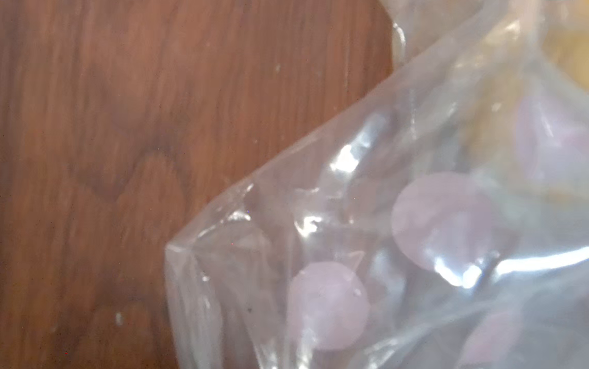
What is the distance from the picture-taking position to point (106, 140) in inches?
2.66

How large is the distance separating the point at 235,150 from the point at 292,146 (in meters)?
0.020

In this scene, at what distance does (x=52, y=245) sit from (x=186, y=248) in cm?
3.0

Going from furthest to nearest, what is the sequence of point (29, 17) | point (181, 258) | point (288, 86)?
1. point (288, 86)
2. point (181, 258)
3. point (29, 17)

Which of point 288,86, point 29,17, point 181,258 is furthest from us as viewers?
point 288,86

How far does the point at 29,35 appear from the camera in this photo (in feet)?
0.188

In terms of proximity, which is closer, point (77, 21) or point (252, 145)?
point (77, 21)

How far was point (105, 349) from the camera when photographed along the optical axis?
0.224 ft

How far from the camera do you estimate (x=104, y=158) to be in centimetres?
6.7

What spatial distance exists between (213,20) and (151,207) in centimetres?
4.6

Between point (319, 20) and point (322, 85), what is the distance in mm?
17

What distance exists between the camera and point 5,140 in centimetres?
5.5

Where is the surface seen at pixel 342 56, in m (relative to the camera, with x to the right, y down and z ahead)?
(0.013, -0.037, 0.114)

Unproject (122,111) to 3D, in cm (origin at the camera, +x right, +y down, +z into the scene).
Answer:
(-3.7, -1.5, 7.0)

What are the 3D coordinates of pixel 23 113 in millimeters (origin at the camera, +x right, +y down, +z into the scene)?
(-51, -13, 57)

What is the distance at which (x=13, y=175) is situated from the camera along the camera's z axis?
0.056 meters

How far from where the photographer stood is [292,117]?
103mm

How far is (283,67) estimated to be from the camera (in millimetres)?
100

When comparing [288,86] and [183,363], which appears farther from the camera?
[288,86]

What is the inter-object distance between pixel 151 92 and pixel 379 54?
78 millimetres

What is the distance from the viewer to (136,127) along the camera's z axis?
0.072 m

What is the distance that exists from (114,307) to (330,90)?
0.084 metres

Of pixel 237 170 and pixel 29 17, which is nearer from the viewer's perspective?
pixel 29 17
